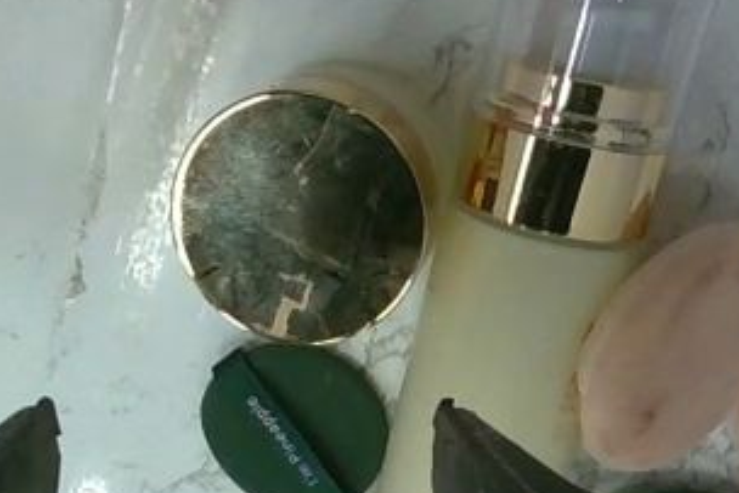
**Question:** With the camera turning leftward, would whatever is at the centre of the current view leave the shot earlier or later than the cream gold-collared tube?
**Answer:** Later

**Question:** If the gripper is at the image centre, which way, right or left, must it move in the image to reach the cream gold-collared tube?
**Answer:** Right

